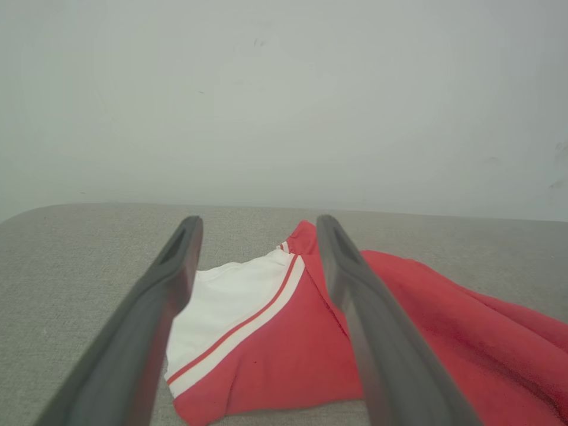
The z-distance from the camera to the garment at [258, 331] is 0.230 m.
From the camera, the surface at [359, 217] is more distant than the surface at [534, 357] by 0.273 m.
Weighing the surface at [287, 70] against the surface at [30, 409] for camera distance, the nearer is the surface at [30, 409].
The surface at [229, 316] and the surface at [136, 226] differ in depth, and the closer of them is the surface at [229, 316].
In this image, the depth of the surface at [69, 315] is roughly 0.256 m.
